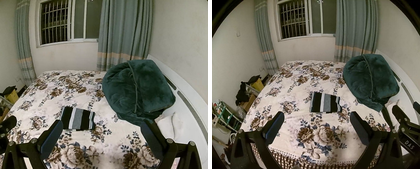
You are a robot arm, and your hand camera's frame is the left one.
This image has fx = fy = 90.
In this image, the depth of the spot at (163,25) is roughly 92 cm.
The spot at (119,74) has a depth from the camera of 101 cm.
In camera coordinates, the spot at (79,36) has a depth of 156 cm.
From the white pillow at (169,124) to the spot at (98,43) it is 152 cm.
